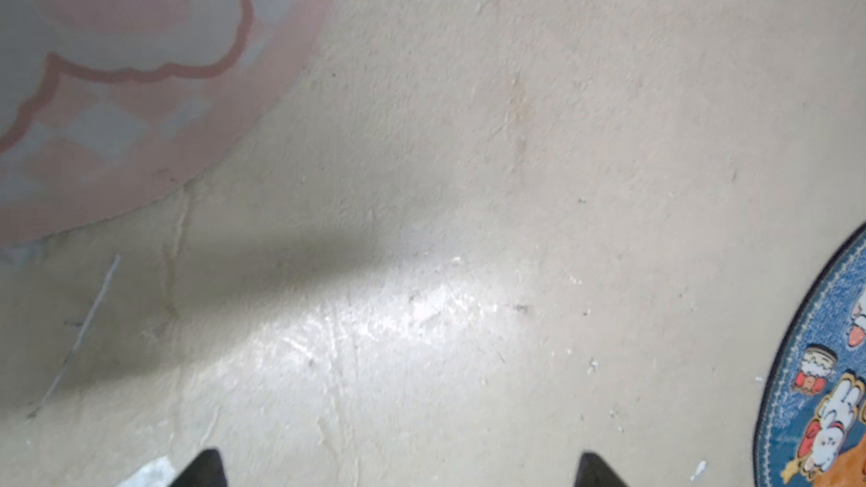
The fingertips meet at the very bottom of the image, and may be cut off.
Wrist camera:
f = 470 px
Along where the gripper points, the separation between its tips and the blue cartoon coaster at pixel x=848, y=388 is twelve centimetres.
